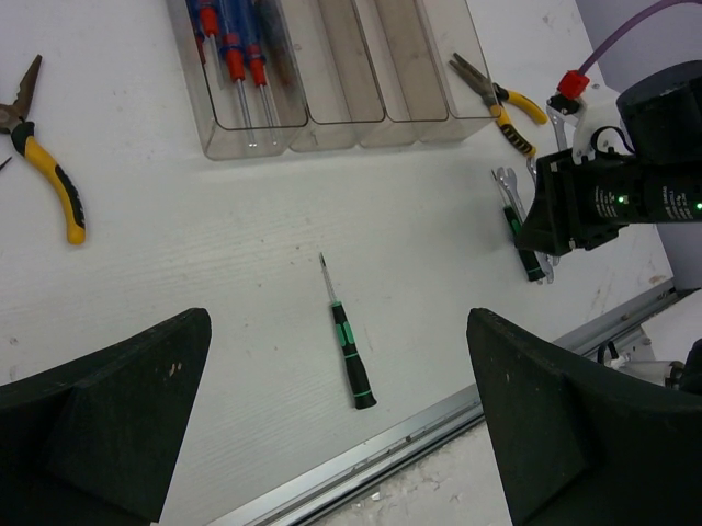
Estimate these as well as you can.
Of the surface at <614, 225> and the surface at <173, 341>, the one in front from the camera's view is the surface at <173, 341>.
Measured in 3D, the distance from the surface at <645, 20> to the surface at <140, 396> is 34.1 inches.
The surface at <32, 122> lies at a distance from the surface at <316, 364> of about 11.1 inches.
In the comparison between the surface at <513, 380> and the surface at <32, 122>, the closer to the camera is the surface at <513, 380>.
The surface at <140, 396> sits 4.0 inches from the camera.
